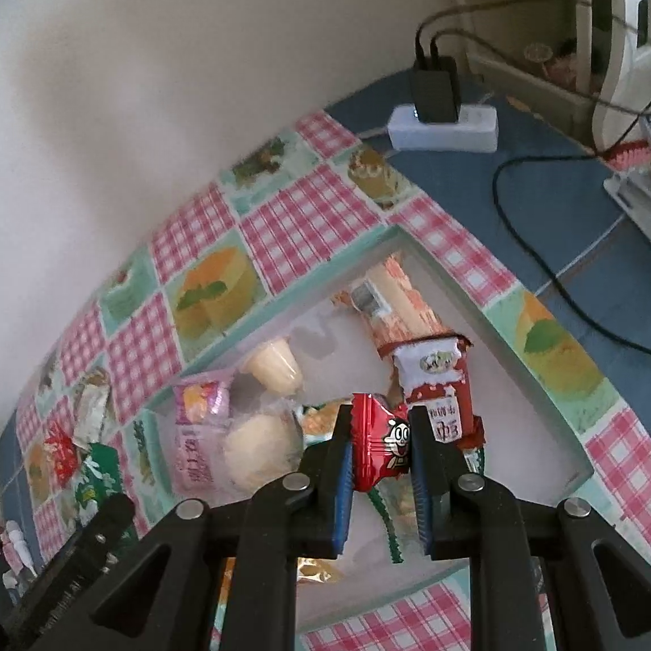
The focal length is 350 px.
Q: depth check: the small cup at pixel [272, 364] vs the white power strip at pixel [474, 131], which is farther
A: The white power strip.
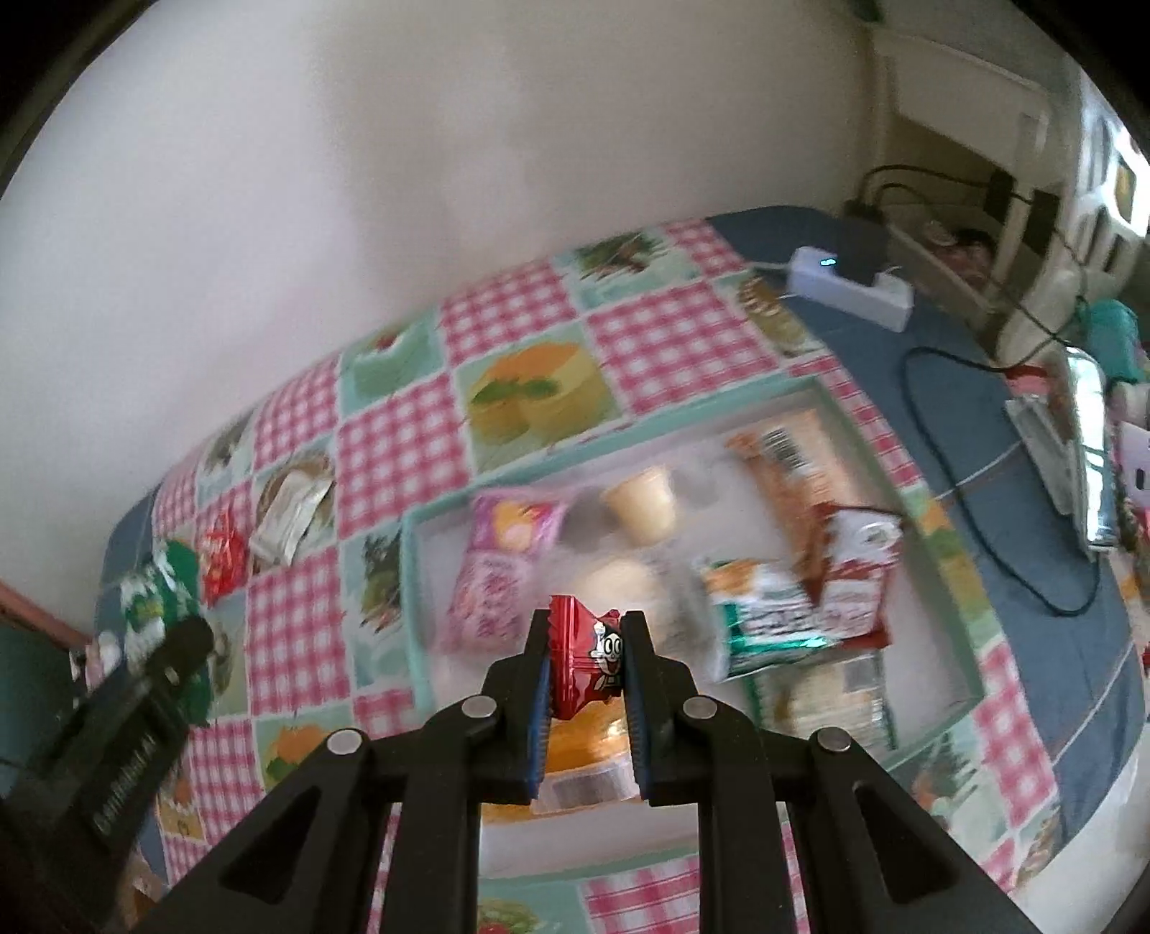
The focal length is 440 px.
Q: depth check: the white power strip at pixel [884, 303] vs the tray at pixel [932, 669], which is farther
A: The white power strip.
